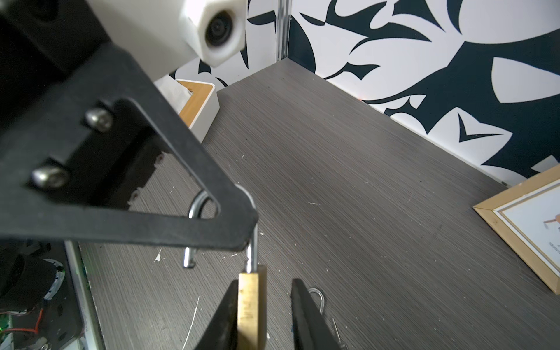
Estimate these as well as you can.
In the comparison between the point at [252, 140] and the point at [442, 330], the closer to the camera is the point at [442, 330].
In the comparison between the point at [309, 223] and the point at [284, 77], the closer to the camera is the point at [309, 223].
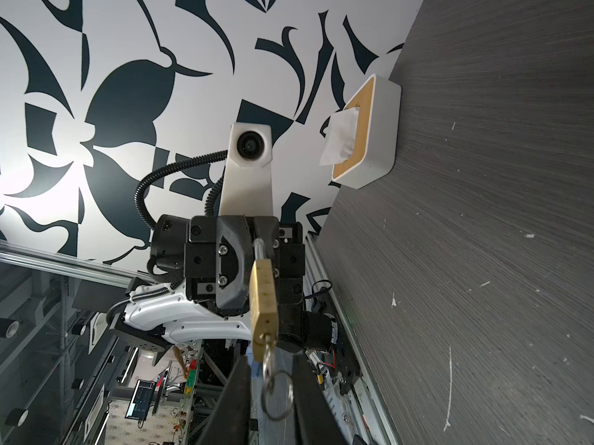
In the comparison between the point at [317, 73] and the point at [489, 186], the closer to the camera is the point at [489, 186].
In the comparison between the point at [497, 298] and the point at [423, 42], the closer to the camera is the point at [497, 298].
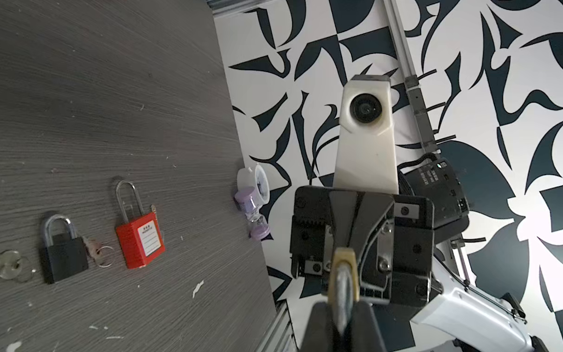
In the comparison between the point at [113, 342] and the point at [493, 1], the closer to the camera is the point at [113, 342].
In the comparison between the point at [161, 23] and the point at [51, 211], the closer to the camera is the point at [51, 211].
